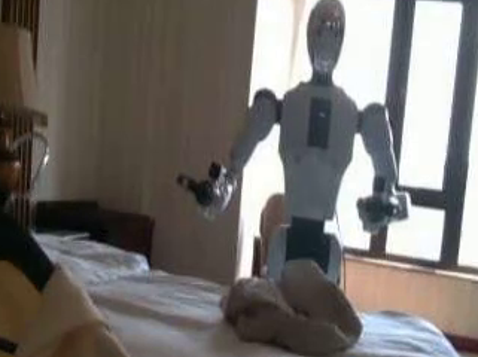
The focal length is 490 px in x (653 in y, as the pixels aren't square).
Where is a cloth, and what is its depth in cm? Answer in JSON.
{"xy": [301, 314], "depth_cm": 117.0}
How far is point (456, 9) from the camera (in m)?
4.276
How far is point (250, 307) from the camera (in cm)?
123.7
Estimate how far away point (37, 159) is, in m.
3.007
